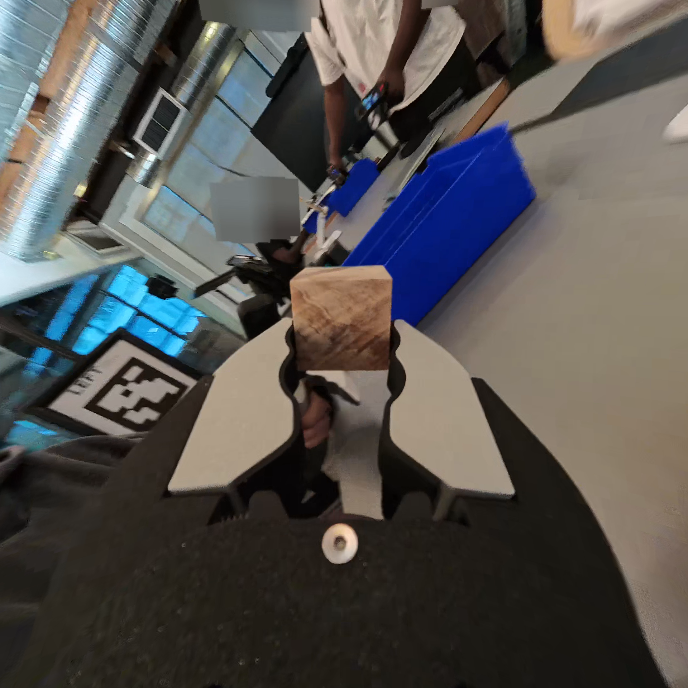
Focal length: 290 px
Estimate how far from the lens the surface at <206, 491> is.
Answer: Approximately 0.061 meters.
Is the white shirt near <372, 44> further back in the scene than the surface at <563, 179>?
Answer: Yep.
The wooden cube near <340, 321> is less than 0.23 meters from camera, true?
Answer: Yep.
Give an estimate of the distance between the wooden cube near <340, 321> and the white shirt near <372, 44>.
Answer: Approximately 1.363 meters.
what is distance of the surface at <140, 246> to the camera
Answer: Approximately 4.483 meters.
